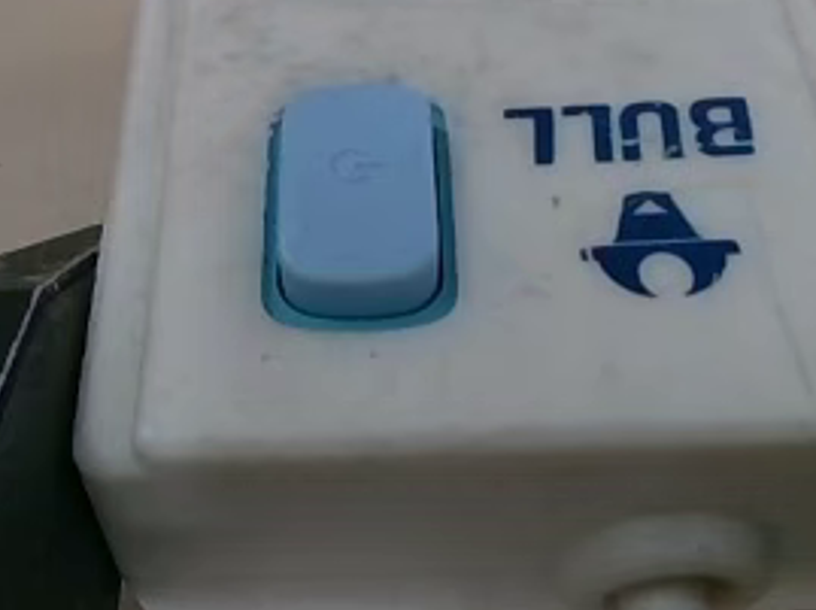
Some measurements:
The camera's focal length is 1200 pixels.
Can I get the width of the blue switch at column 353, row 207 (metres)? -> 0.011 m.
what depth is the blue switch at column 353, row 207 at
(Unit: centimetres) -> 7.6 cm.
